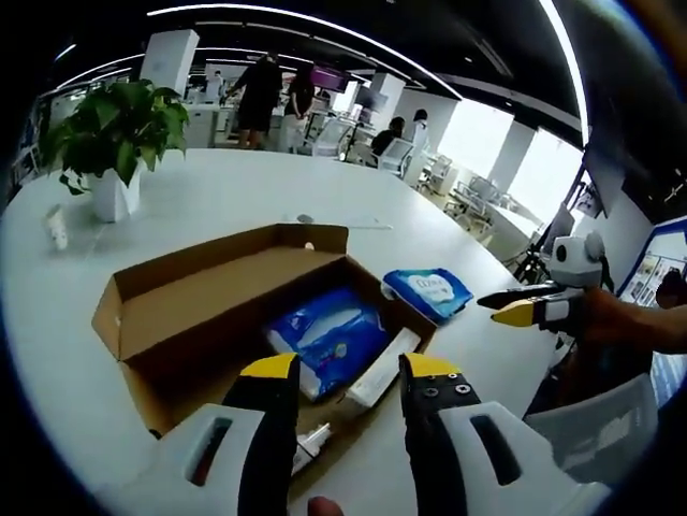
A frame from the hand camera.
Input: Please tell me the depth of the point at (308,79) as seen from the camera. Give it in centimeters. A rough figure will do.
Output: About 211 centimeters.
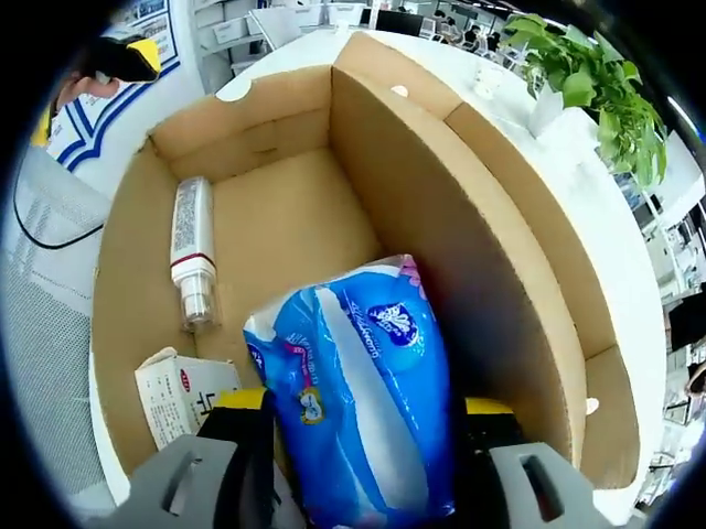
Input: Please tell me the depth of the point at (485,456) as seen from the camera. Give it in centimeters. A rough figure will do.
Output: About 5 centimeters.
